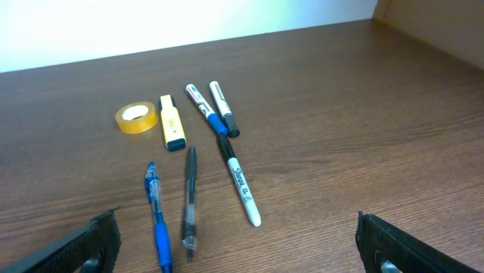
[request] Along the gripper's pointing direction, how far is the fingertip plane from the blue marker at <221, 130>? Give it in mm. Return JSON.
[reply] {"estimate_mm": 233}
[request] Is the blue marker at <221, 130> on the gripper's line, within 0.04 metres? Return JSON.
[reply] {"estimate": false}
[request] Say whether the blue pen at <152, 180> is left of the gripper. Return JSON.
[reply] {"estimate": true}
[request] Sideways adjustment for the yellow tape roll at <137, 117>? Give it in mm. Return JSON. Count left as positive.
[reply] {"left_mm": 153}
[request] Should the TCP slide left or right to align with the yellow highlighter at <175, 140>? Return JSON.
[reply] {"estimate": "left"}
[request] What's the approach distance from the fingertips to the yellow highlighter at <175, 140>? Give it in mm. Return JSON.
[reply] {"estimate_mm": 215}
